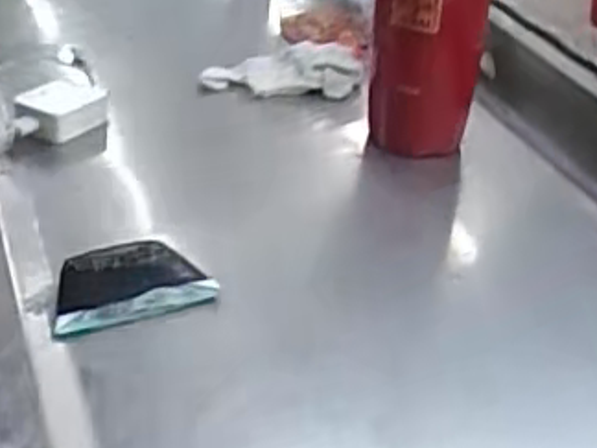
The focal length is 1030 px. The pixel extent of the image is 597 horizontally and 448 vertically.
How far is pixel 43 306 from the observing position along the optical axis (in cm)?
57.2

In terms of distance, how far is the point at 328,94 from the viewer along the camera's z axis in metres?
0.891

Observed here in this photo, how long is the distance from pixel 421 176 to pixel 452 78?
8.1 centimetres

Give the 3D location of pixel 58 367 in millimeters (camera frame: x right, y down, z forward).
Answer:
(-121, 72, 538)

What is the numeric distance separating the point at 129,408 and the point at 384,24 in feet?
1.267

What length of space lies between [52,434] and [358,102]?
1.615 feet

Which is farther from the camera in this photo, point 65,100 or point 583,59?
point 583,59

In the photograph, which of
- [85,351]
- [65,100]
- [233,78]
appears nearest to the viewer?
[85,351]

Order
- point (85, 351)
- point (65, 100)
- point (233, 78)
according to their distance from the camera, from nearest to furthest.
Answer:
point (85, 351) → point (65, 100) → point (233, 78)

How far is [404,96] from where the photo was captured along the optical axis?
79.6cm

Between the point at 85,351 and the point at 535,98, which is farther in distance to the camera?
the point at 535,98

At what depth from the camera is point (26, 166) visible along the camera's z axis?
29.64 inches

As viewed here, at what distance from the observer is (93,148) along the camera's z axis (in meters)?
0.782

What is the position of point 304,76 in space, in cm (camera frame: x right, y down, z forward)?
(0.6, -12.8, 89.4)

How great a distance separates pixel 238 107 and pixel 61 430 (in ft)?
1.478

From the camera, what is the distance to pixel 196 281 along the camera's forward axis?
58.9cm

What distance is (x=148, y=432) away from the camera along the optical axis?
0.500 metres

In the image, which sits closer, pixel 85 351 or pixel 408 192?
pixel 85 351

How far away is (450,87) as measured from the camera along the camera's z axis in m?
0.790

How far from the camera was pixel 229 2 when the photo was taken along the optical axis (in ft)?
4.480

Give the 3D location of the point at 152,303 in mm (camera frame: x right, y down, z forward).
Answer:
(-80, 44, 582)

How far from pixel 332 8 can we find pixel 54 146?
1.243 feet

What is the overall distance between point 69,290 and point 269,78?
35.2cm
